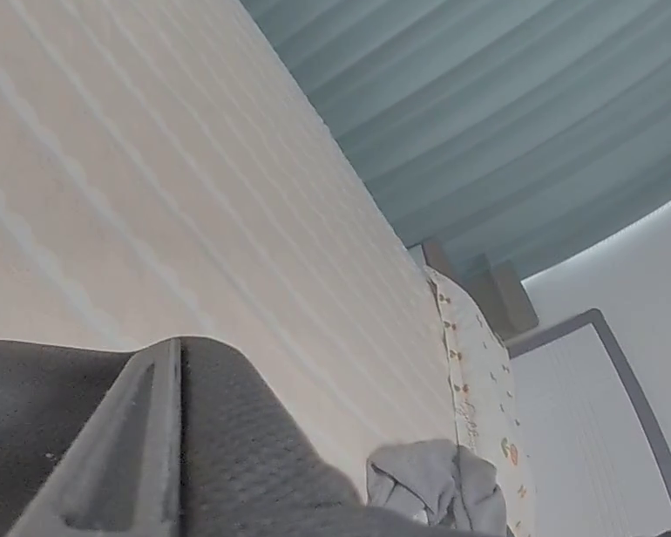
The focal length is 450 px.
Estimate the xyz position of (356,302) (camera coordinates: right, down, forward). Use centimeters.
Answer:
(3.5, 5.6, 77.2)

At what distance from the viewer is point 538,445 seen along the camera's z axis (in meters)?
1.34

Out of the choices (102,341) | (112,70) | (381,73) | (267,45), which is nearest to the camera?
(102,341)

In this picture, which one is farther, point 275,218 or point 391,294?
point 391,294

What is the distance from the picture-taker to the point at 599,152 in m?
1.55

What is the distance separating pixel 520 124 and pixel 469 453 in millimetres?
1175

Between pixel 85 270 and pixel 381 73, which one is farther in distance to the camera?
pixel 381 73

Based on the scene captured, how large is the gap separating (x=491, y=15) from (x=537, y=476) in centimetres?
130.5

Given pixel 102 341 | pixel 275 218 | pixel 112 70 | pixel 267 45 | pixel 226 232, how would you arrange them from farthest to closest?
1. pixel 267 45
2. pixel 275 218
3. pixel 226 232
4. pixel 112 70
5. pixel 102 341

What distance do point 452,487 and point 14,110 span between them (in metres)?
0.63

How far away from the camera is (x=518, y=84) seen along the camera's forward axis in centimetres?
140.0

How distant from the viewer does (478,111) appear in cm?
145.5

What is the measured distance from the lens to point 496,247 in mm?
1784

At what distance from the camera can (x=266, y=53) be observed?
93.5 cm

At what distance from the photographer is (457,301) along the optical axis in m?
1.38

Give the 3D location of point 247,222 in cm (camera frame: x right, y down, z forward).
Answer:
(-9.9, -5.1, 52.1)

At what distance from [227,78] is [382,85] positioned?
86.3cm

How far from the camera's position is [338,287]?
0.72 meters

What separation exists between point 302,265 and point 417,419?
0.39 meters

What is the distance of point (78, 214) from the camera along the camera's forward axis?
0.28m

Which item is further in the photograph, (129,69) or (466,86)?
(466,86)

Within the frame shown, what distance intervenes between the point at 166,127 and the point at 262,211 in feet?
0.58

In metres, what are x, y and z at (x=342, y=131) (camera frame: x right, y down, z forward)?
(0.033, -0.445, 1.488)
